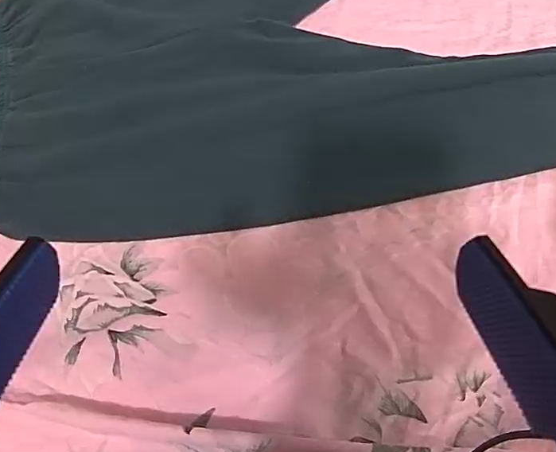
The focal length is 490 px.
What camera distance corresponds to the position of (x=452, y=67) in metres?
0.360

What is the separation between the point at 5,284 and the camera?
0.088 meters

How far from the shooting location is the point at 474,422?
27.3 cm

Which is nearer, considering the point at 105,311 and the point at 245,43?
the point at 105,311

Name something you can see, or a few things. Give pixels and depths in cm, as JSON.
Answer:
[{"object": "dark green pants", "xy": [256, 89], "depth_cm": 35.0}, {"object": "bed", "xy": [336, 360], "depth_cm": 29.6}]

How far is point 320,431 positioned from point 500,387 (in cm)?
11.6

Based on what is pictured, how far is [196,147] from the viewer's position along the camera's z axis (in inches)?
13.26

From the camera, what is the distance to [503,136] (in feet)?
1.136

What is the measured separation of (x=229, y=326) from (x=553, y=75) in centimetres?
33.2

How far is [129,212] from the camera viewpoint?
0.323m

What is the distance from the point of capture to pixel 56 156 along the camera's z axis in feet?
1.080

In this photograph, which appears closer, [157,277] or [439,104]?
[157,277]

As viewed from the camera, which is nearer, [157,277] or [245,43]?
[157,277]

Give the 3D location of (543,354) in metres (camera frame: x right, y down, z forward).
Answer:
(0.047, 0.026, 0.078)

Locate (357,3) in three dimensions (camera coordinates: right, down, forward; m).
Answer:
(0.072, -0.191, 0.392)

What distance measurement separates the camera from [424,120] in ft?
1.140

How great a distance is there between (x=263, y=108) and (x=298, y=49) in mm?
59

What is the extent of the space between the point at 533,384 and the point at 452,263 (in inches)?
9.70
